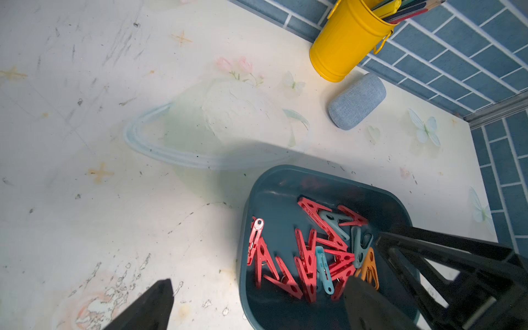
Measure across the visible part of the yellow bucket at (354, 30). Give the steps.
True size ≈ 8.5 cm
Opposite edges: (327, 21), (369, 51)
Size in pixels = √((369 - 327)² + (51 - 21)²) = 52 px
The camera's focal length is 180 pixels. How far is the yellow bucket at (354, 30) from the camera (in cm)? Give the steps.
Depth = focal length · true size / size in pixels = 180 · 8.5 / 52 = 29.4 cm
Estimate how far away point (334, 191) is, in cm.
27.3
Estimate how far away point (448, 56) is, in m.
0.426
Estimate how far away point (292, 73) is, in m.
0.347
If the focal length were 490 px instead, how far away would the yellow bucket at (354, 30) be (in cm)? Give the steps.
Depth = focal length · true size / size in pixels = 490 · 8.5 / 52 = 80.1 cm
